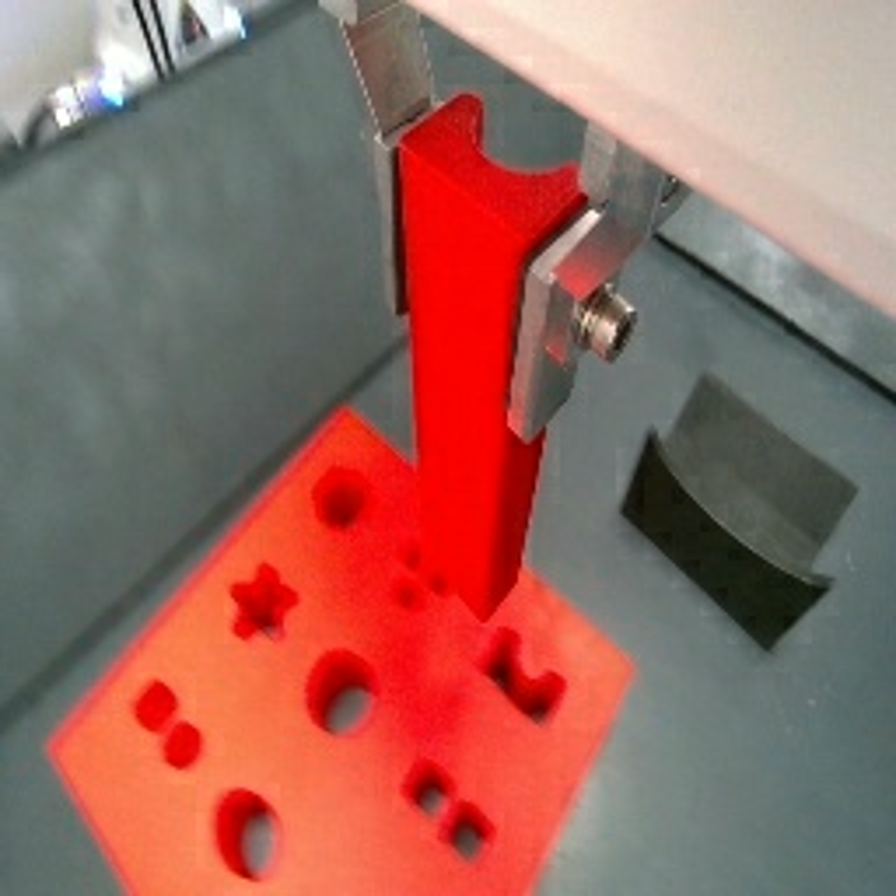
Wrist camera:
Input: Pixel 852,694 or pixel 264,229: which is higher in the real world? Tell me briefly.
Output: Pixel 264,229 is higher.
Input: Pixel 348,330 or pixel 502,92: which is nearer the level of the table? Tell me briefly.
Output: It's pixel 348,330.
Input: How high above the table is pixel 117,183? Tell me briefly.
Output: It's 14.0 cm up.
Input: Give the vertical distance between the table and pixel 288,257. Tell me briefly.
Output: It's 7.6 cm up.
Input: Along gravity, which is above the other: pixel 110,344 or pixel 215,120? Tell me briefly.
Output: Pixel 215,120 is higher.
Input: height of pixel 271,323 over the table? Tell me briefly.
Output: It's 5.7 cm up.
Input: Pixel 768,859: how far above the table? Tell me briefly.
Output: It's 0.0 cm up.
